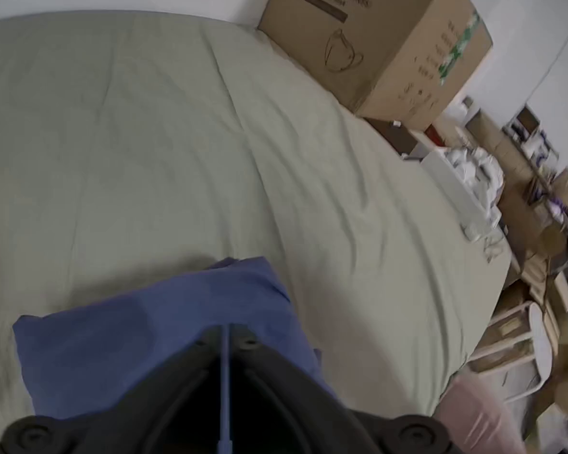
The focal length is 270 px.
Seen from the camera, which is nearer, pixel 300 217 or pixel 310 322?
pixel 310 322

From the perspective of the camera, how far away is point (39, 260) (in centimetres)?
17.4

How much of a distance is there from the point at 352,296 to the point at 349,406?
0.13 metres

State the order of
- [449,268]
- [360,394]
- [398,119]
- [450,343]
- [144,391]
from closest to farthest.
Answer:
[144,391] → [360,394] → [450,343] → [449,268] → [398,119]

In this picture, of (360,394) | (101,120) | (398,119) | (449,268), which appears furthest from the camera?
(398,119)

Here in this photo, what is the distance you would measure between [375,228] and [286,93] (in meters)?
0.36

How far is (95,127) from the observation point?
282mm

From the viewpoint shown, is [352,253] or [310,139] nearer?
[352,253]

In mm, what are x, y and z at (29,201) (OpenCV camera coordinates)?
(-255, -24, 192)

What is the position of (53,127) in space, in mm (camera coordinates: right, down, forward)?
(-292, -130, 248)

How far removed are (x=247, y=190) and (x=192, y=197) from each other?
2.91 inches

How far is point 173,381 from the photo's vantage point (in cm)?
6.4

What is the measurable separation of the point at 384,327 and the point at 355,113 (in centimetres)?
57.1

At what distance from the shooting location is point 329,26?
0.67m

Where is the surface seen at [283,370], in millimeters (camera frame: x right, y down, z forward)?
(1, 42, 75)

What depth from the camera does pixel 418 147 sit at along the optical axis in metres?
0.81

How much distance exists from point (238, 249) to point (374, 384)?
8.65 inches

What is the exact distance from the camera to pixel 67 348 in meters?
0.13

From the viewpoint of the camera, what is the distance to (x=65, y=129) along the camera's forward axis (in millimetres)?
256

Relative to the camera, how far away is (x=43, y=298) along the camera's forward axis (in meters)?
0.16

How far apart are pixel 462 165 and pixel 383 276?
0.54 metres

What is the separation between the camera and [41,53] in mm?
308

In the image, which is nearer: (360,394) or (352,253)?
(360,394)
